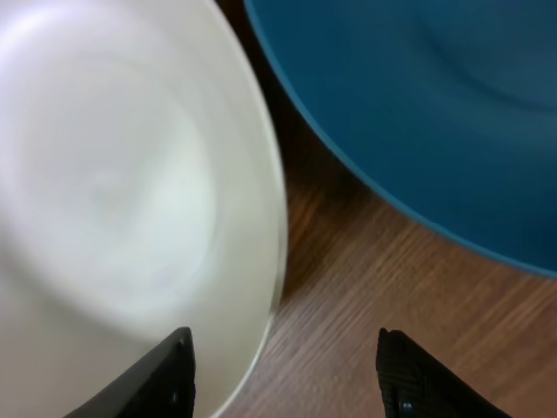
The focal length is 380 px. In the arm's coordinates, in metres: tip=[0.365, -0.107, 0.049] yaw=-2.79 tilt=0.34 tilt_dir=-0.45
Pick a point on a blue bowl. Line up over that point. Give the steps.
Blue bowl: pixel (486, 105)
Where the gripper would land: (332, 265)
Offset right in the picture ≈ 0.052 m
Offset up in the picture ≈ 0.063 m
Picture right, in the arm's axes = (cos(yaw), sin(yaw)) = (cos(-2.79), sin(-2.79)) = (-0.939, -0.344)
Picture up, in the arm's axes = (-sin(yaw), cos(yaw)) = (0.344, -0.939)
Move = offset right × picture right + offset up × picture up = 0.052 × (-0.939, -0.344) + 0.063 × (0.344, -0.939) = (-0.027, -0.077) m
Target = tip + move = (0.365, -0.107) + (-0.027, -0.077) = (0.338, -0.184) m
Length of the move = √((-0.027)² + (-0.077)²) = 0.082 m
Lined up already (within 0.02 m)? 0.082 ≥ 0.02, so no
